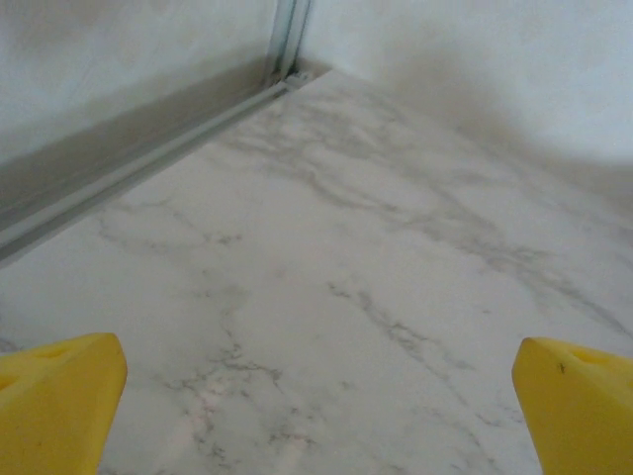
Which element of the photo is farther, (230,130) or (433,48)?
(433,48)

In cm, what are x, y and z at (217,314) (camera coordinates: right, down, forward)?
(-5.2, 4.1, 20.4)

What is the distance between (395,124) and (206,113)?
8.08 inches

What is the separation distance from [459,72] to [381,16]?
11.1cm

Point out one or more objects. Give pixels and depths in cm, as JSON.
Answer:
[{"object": "rail", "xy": [148, 157], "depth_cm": 28.5}]

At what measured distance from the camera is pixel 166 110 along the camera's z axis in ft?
1.19

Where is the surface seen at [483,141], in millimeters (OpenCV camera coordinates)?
(203, -114, 464)

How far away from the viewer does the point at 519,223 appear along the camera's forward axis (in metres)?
0.35

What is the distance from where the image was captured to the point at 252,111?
380 millimetres

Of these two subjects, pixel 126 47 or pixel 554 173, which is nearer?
pixel 126 47

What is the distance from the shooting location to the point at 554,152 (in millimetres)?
442

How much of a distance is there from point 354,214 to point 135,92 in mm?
208

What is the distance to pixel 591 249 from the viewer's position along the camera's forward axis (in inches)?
14.00

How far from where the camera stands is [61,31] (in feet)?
0.78

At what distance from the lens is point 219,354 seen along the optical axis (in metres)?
0.19

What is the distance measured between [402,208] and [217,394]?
207 mm

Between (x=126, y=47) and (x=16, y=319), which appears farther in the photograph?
(x=126, y=47)

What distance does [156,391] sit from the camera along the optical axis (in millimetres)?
169
